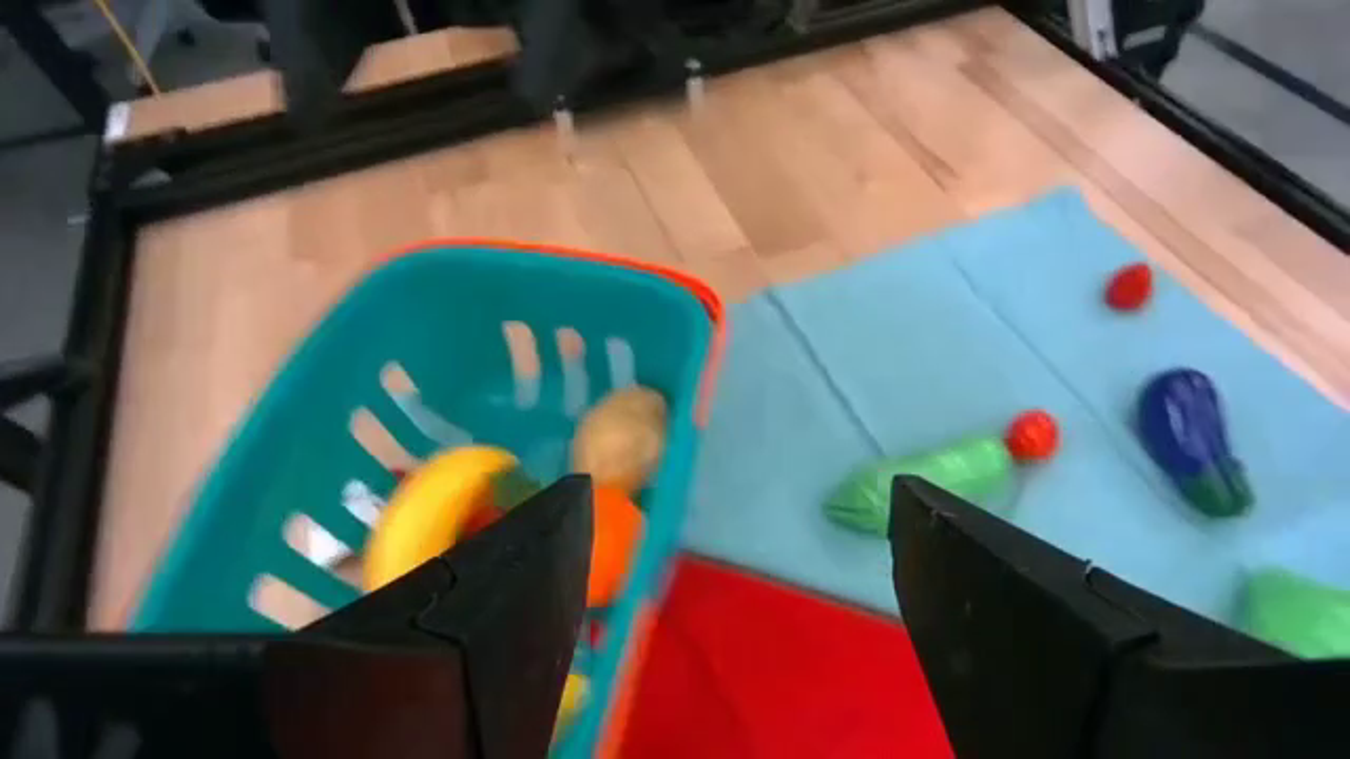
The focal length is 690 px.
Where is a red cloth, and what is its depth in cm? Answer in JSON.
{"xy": [781, 677], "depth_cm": 27.9}
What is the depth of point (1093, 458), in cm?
33.1
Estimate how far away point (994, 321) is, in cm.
38.3
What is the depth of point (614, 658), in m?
0.196
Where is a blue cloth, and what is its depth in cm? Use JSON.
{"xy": [893, 355], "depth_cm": 37.3}
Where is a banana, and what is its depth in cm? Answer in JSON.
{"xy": [467, 481], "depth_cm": 30.6}
